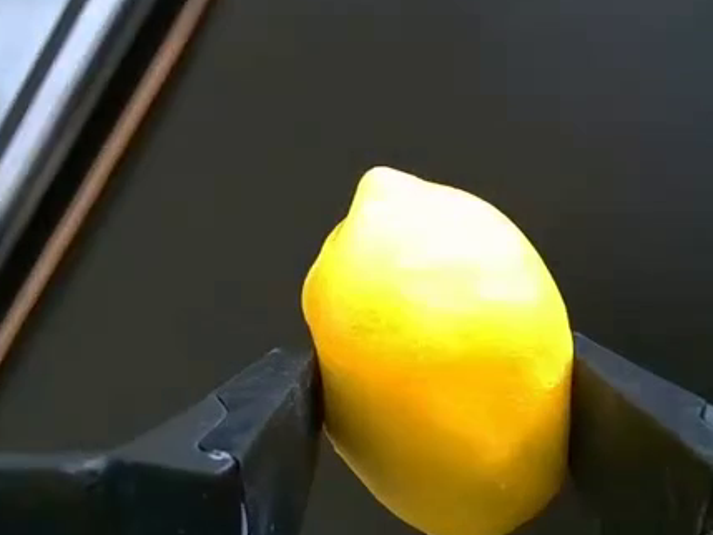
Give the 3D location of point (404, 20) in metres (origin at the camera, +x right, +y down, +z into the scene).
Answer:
(0.021, -0.109, 0.235)

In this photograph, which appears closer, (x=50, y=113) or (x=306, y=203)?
(x=306, y=203)

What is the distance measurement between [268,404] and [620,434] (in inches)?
1.87

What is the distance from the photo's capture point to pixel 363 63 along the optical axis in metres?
0.239

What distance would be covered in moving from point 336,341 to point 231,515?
3.7cm

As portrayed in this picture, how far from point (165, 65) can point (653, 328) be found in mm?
254

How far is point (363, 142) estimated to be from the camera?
236 millimetres

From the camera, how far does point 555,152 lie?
0.208 metres

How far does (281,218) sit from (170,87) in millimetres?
95

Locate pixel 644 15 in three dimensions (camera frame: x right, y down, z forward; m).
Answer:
(0.111, -0.098, 0.202)

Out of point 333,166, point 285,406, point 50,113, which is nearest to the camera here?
point 285,406

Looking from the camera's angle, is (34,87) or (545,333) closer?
(545,333)

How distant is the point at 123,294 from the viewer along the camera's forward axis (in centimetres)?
27.0

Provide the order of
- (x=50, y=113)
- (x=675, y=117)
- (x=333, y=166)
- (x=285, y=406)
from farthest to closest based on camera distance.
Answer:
1. (x=50, y=113)
2. (x=333, y=166)
3. (x=675, y=117)
4. (x=285, y=406)

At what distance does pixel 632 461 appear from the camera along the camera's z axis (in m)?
0.066

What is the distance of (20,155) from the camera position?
0.286m

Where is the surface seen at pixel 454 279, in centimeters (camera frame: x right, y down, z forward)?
(1.6, 0.2, 8.7)

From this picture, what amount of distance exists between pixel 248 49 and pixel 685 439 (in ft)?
0.823

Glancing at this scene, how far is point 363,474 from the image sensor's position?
0.321ft

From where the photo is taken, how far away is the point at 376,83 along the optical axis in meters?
0.236

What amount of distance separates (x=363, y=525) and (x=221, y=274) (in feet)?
0.411

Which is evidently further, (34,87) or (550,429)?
(34,87)

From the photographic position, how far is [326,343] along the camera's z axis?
0.095 metres
